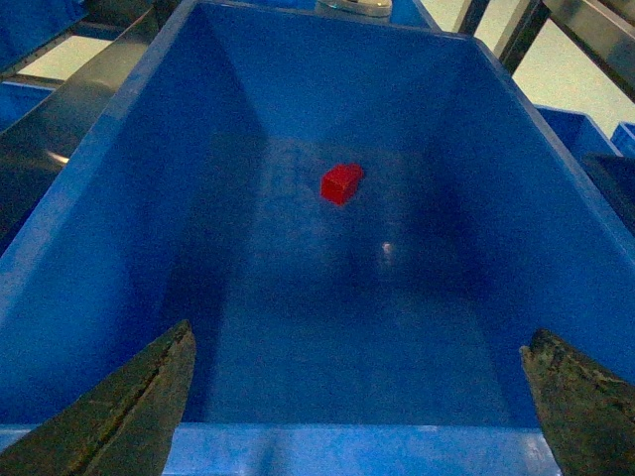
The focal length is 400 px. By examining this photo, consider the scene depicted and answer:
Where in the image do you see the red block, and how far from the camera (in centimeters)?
(342,182), 48.0 centimeters

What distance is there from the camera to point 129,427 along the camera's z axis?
71 millimetres

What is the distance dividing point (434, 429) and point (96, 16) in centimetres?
103.5

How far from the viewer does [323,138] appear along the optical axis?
58.0 cm

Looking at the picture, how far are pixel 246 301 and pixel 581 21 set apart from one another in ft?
2.392

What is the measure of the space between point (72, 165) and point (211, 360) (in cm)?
19.0

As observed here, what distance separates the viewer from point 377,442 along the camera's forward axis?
0.486 feet

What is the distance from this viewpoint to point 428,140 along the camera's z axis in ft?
1.933

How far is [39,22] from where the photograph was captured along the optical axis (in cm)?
71.3

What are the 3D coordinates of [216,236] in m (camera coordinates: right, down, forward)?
(-0.117, -0.011, 0.438)

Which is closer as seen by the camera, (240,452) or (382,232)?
(240,452)

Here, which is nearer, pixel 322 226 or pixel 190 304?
pixel 190 304

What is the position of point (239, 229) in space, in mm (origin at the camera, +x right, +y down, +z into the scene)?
(-95, -19, 450)

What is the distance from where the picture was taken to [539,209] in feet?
1.090

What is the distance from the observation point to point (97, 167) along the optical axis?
0.236 meters

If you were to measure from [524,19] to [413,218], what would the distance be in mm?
601

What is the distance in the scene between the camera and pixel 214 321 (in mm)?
368

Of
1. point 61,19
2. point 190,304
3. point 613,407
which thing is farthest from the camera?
point 61,19
